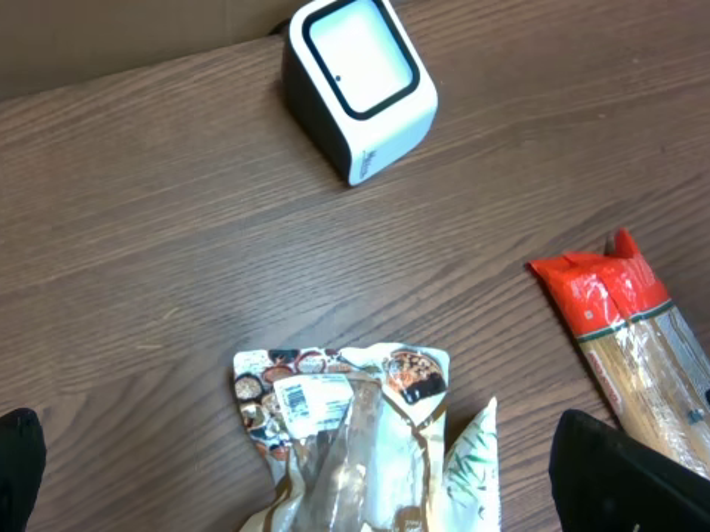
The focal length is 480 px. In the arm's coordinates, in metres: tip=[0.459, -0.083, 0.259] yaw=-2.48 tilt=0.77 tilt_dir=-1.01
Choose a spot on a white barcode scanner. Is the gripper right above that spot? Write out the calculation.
White barcode scanner: at (355, 79)
Spot straight below the gripper: (251, 426)
Error right in the picture ≈ 0.065 m
Error up in the picture ≈ 0.242 m
Picture right, in the arm's axes = (cos(yaw), sin(yaw)) = (cos(-2.48), sin(-2.48)) = (-0.789, -0.614)
Picture up, in the arm's axes = (-sin(yaw), cos(yaw)) = (0.614, -0.789)
Move = error right * picture right + error up * picture up = 0.065 * (-0.789, -0.614) + 0.242 * (0.614, -0.789) = (0.097, -0.231) m
New position = tip + move = (0.459, -0.083) + (0.097, -0.231) = (0.556, -0.314) m
Distance to move = sqrt(0.097^2 + (-0.231)^2) = 0.251 m
Lined up (within 0.02 m)? 0.251 >= 0.02, so no
